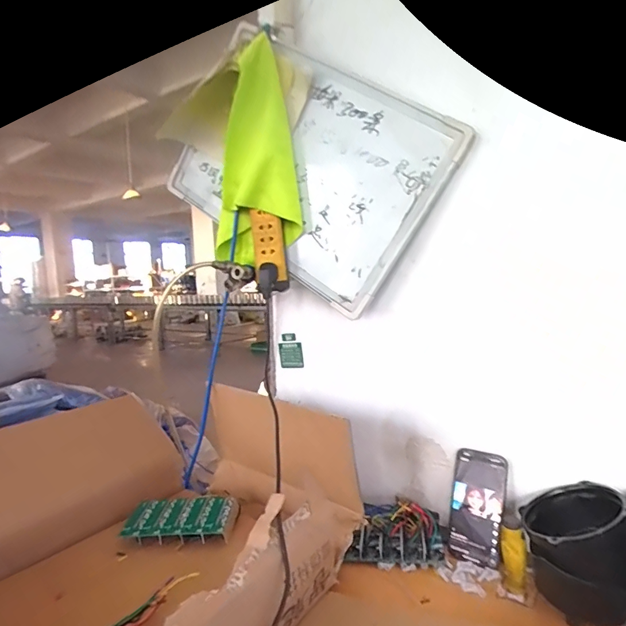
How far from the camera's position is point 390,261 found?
71.0 centimetres

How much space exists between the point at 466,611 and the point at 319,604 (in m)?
0.194

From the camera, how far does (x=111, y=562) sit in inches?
24.02

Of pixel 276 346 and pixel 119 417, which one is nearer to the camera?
pixel 119 417

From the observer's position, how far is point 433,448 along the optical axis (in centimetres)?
75.0

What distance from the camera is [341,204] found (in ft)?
2.429

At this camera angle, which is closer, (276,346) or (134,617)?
(134,617)

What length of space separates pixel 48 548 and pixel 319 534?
40.2cm

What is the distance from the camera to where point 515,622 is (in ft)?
1.742

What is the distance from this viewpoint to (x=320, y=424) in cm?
62.4

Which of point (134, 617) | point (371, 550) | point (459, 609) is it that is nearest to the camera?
point (134, 617)

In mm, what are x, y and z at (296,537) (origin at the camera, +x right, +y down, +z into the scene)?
(-21, 278, 523)

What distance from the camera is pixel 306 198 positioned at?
77.9cm

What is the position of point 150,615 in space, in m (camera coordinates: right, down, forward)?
(-0.190, 0.353, 0.491)

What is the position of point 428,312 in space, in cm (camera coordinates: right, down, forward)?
(20.8, -0.2, 76.0)

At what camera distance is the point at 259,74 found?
75.4 cm

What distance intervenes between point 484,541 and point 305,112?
786 mm

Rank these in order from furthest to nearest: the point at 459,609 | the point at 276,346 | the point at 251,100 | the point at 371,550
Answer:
the point at 276,346 > the point at 251,100 > the point at 371,550 > the point at 459,609

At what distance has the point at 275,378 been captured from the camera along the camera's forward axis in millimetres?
941

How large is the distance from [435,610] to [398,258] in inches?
20.30

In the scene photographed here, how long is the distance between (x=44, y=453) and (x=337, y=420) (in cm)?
46.3

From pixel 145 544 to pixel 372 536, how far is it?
1.171 feet

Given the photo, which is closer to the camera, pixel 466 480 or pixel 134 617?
pixel 134 617
